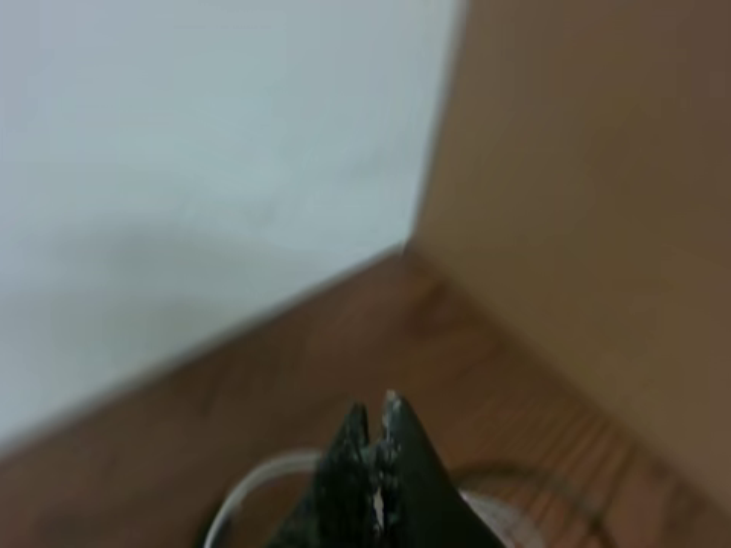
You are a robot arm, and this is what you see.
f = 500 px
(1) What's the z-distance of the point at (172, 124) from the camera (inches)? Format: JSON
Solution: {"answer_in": 11.3}
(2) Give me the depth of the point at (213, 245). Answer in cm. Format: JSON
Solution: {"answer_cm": 36.6}
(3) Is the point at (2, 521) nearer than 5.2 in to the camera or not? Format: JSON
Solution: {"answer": false}
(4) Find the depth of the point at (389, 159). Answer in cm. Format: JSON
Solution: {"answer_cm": 44.2}
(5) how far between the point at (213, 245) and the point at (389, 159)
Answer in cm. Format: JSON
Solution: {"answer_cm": 17.4}
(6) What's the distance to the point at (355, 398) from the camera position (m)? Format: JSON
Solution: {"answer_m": 0.406}
